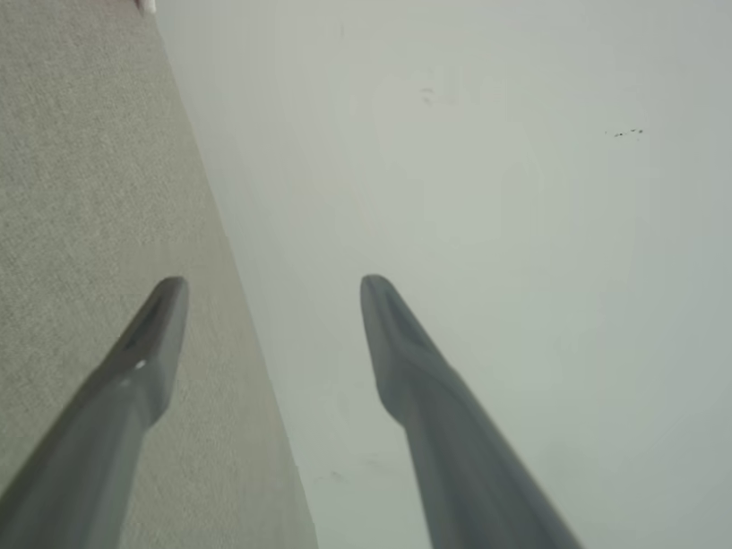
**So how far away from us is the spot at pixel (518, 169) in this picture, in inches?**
25.4 inches

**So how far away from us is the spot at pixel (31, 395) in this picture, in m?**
0.152 meters

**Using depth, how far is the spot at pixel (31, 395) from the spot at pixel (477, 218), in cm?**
61.5 centimeters

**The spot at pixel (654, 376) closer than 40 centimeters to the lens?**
no

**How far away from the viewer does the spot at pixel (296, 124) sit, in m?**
0.588 meters

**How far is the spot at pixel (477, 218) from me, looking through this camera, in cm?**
67.8 centimeters

